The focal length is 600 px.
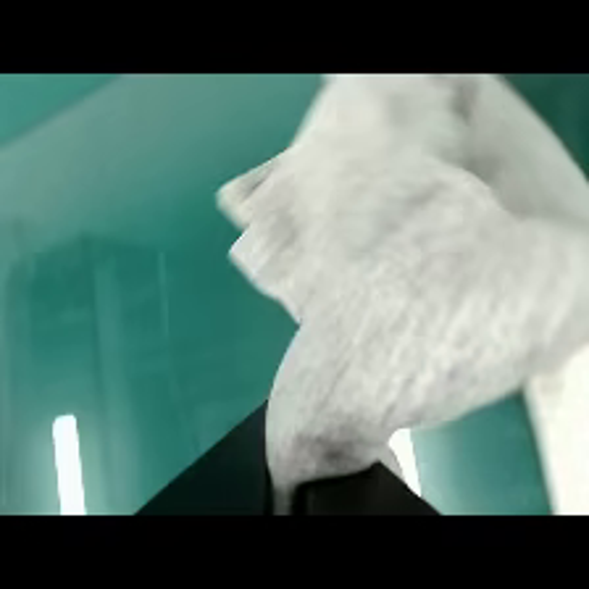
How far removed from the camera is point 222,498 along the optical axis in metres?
0.11

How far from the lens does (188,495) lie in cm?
11.2

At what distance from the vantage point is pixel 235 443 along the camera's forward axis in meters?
0.13

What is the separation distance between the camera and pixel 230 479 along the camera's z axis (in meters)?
0.12

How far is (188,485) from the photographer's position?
11.7 centimetres

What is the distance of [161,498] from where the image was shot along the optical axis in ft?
0.35

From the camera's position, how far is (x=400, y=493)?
0.11m
